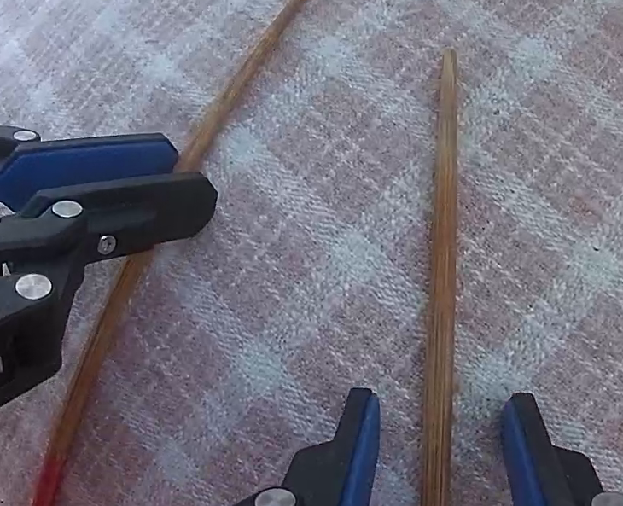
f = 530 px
From the camera, how far is pixel (537, 253), in centimeters? Round it. Format: JSON -> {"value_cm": 12}
Let me know the depth of pixel (262, 185). Measure in centimeters. Round it. Format: JSON -> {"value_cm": 15}
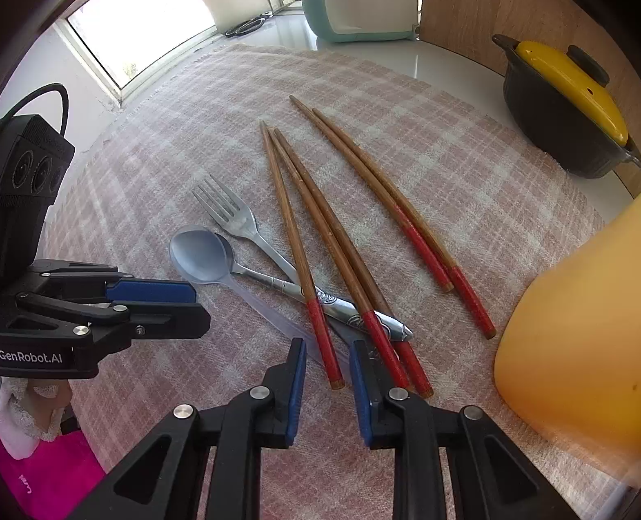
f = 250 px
From the camera, how far is pixel (233, 439), in centimeters? Round it. Format: JSON -> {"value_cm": 5}
Let me know the depth of pixel (140, 261). Measure in centimeters. Round it. Format: JSON -> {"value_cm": 18}
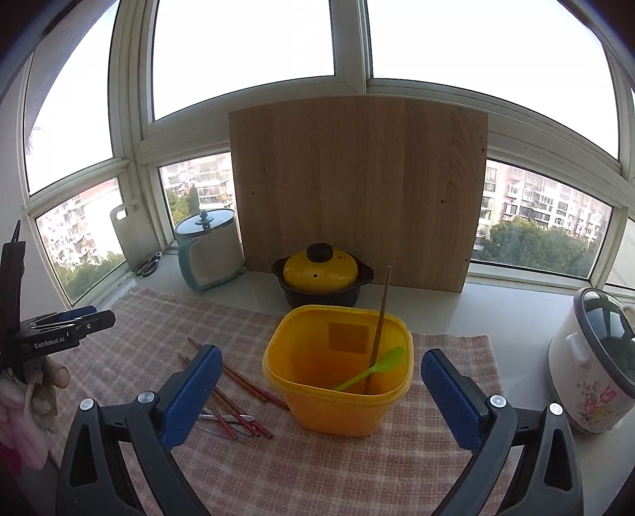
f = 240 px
From the camera, how far is pixel (222, 262), in centimeters? Round it. Format: JSON -> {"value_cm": 56}
Let me know the depth of pixel (277, 378). Measure in centimeters. Round it. Format: JSON -> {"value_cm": 21}
